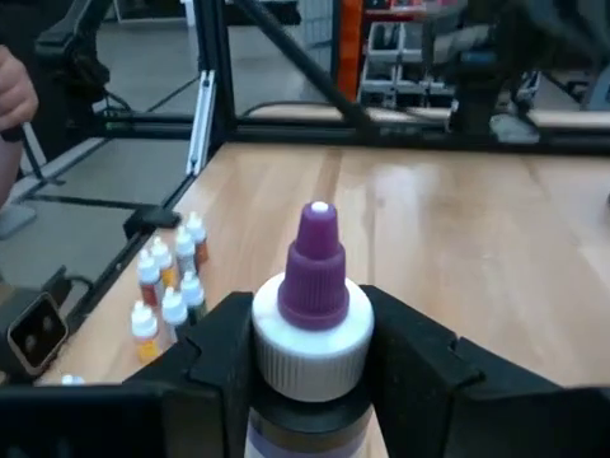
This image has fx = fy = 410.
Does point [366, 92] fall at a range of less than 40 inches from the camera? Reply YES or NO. NO
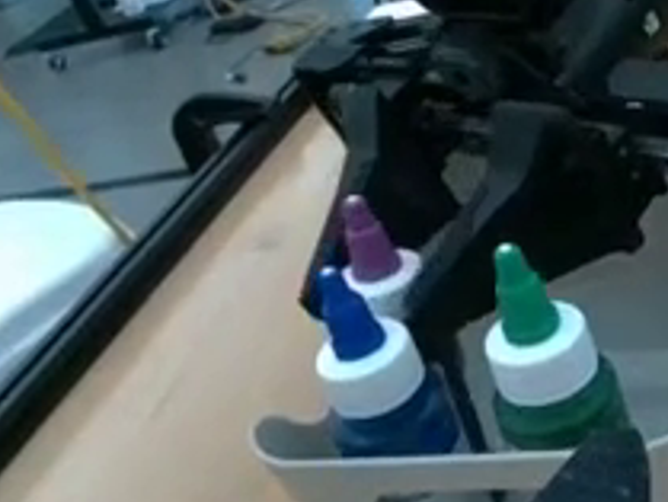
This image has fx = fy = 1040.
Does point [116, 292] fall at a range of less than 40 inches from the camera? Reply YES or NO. YES
